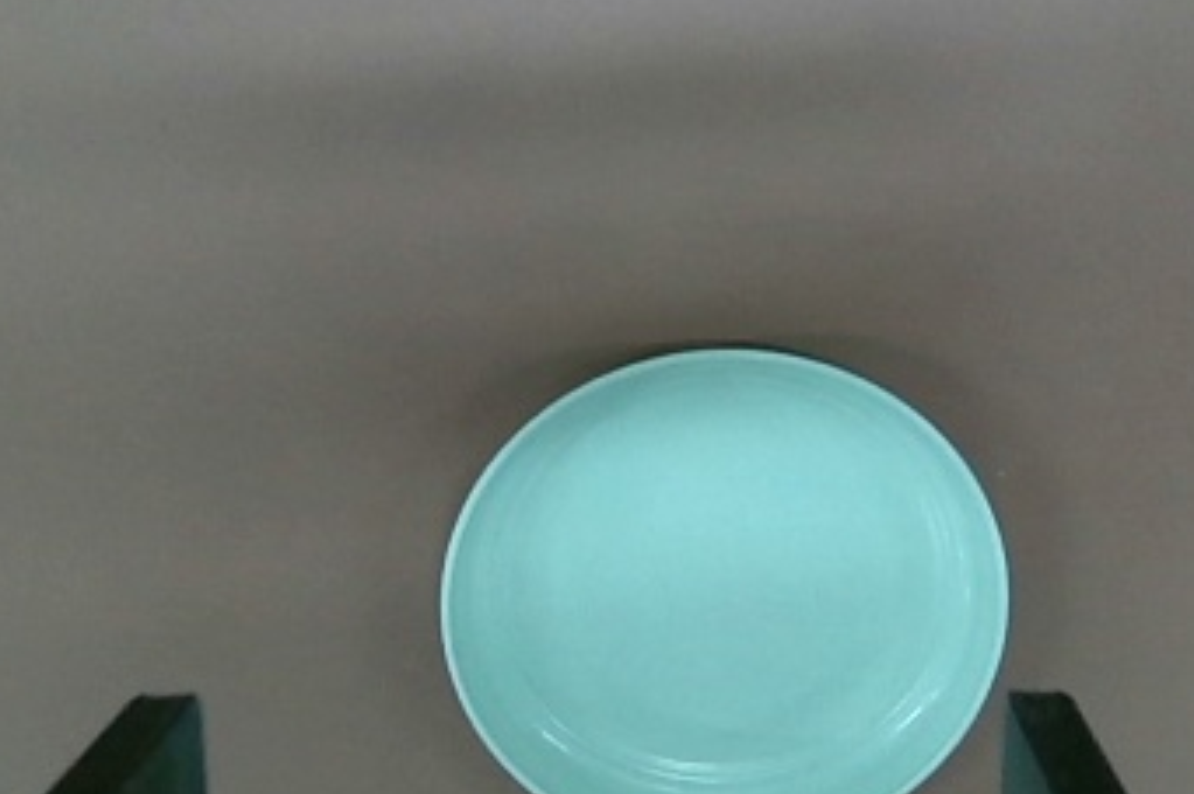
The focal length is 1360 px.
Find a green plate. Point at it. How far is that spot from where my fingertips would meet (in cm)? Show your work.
Where the fingertips would meet: at (608, 723), depth ≈ 16.4 cm
Green plate: at (726, 582), depth ≈ 49.0 cm
Ahead = object depth − fingertip depth = 49.0 − 16.4 = 32.6 cm
Right of the fingertips ≈ 2.2 cm
Down from the fingertips ≈ 7.2 cm
Distance = √(ahead² + right² + down²) = √(32.6² + 2.2² + 7.2²) = 33.5 cm
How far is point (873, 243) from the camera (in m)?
0.47
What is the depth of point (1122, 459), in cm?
48.8
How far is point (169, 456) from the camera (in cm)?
48.1
